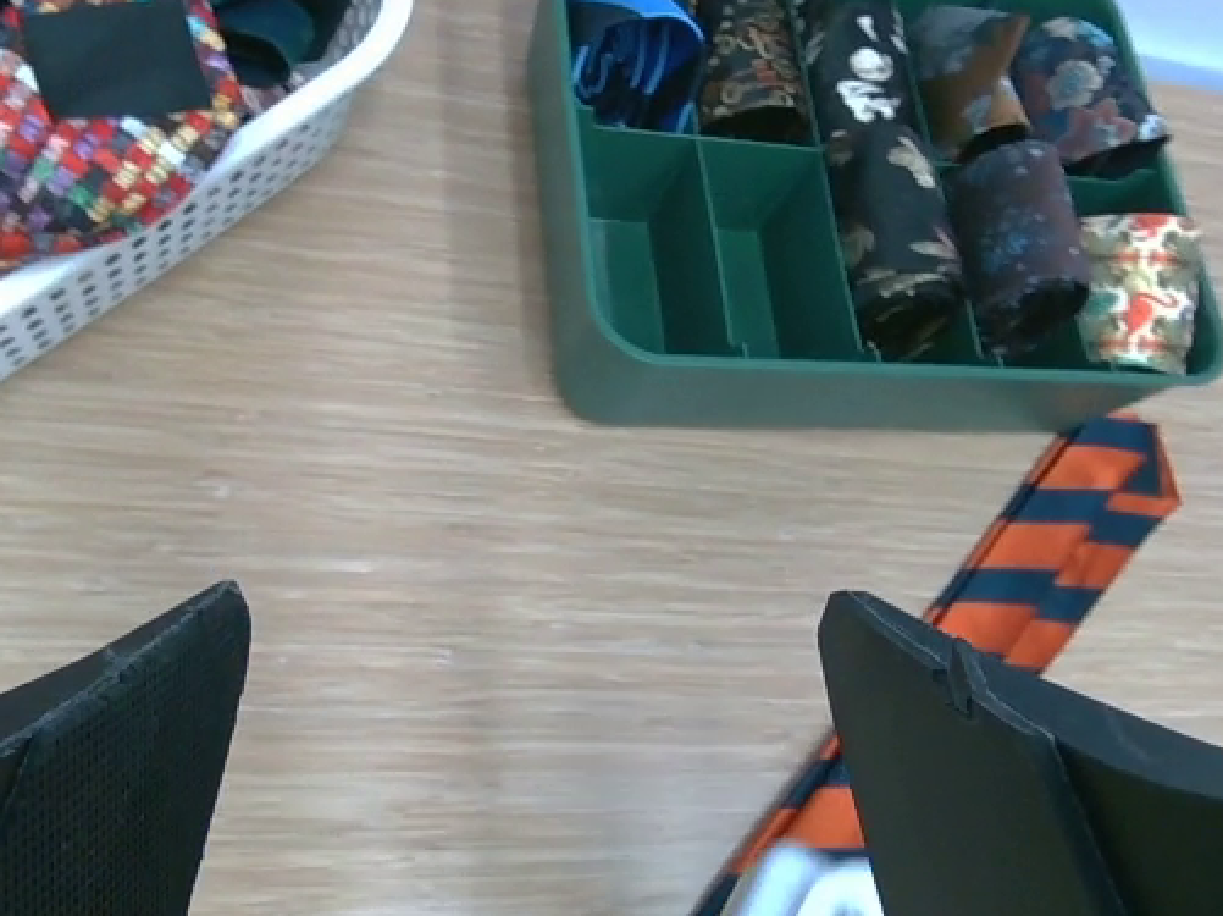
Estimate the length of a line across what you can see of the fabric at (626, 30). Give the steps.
True size: about 5.3 cm
Opposite edges: (571, 35), (698, 24)
Size in pixels = sqrt((698 - 571)^2 + (35 - 24)^2) = 127 px
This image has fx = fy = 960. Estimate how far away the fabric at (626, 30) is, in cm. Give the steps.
Distance = focal length * true size / size in pixels = 960 * 5.3 / 127 = 40.1 cm
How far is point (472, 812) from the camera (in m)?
0.363
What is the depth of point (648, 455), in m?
0.432
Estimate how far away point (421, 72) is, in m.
0.469
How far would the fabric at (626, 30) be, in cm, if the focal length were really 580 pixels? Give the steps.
Distance = focal length * true size / size in pixels = 580 * 5.3 / 127 = 24.2 cm
